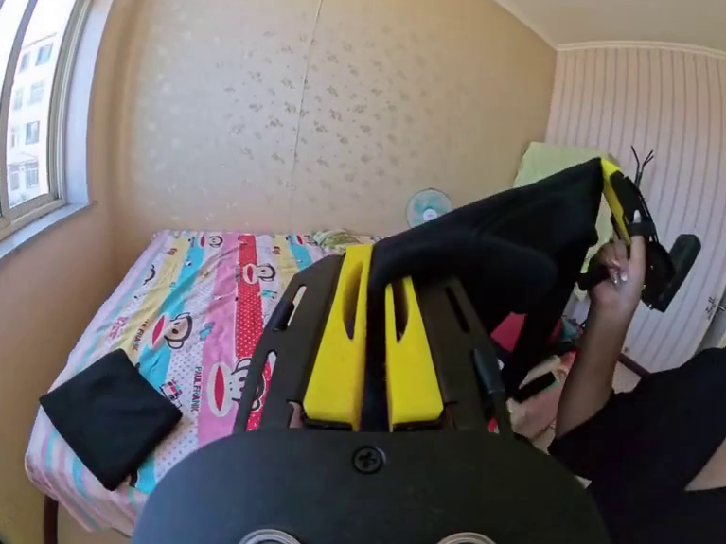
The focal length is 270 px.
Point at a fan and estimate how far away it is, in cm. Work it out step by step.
Pixel: (422, 206)
Edges: (406, 214), (446, 195)
Apparent size = √((446 − 406)² + (214 − 195)²) = 44 px
Physical size ≈ 35.3 cm
Depth = focal length × physical size / apparent size = 270 × 35.3 / 44 = 216.6 cm
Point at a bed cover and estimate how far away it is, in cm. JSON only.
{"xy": [192, 310], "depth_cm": 93.6}
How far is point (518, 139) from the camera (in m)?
2.51
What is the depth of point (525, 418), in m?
0.76
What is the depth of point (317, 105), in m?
1.72
